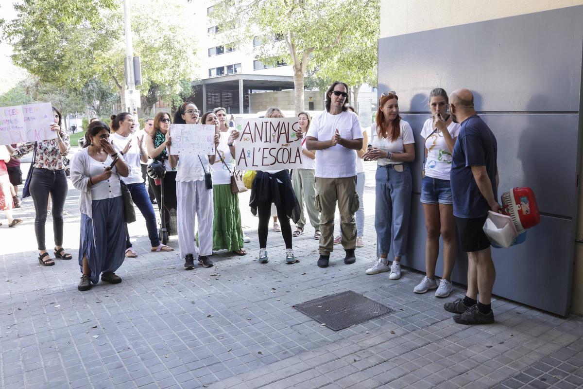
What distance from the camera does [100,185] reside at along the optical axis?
19.2 feet

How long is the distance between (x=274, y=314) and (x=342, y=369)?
1265mm

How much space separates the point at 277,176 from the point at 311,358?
330 centimetres

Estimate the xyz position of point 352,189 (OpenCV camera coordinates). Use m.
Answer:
(0.78, -0.06, 6.37)

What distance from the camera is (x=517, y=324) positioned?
4578 millimetres

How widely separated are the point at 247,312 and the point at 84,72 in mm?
25576

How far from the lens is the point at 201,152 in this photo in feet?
21.6

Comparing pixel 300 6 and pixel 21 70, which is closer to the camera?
pixel 300 6

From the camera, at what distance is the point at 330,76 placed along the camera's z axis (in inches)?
868

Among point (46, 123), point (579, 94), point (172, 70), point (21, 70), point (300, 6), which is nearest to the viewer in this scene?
point (579, 94)

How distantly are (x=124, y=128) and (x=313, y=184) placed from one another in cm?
307

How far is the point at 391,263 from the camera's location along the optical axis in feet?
21.3

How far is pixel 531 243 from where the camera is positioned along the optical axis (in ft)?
15.8

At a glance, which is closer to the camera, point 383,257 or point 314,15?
point 383,257

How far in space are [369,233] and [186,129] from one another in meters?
3.76

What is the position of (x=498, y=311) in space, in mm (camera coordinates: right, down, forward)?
(2026, 1145, 4895)

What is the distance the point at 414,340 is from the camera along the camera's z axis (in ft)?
14.2

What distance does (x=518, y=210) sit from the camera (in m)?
4.28

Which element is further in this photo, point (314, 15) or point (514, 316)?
point (314, 15)

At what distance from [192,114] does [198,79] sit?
35291mm

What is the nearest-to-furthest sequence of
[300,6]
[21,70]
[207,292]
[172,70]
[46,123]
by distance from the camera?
1. [207,292]
2. [46,123]
3. [300,6]
4. [172,70]
5. [21,70]

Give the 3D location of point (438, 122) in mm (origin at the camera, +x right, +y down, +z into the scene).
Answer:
(1439, -706, 4891)

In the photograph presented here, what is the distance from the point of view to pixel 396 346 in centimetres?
421
